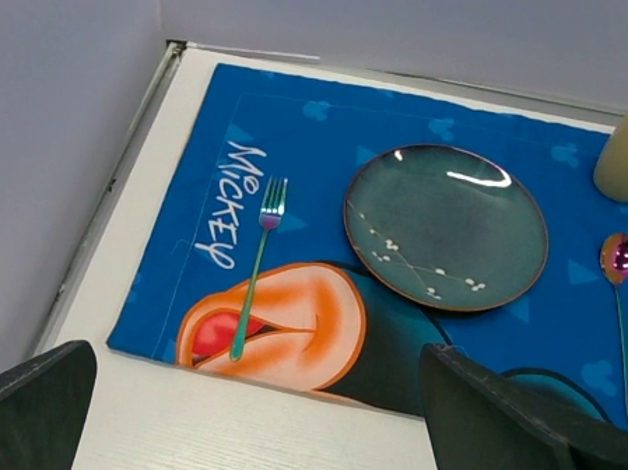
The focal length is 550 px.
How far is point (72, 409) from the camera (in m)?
0.133
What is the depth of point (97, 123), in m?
0.584
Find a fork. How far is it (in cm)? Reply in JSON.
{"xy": [274, 195], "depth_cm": 60.2}
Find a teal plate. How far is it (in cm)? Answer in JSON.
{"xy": [442, 224], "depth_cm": 58.8}
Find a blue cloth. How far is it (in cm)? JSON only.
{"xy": [308, 132], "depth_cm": 65.4}
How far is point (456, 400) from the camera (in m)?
0.118
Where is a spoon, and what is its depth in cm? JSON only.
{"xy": [620, 248], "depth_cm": 56.4}
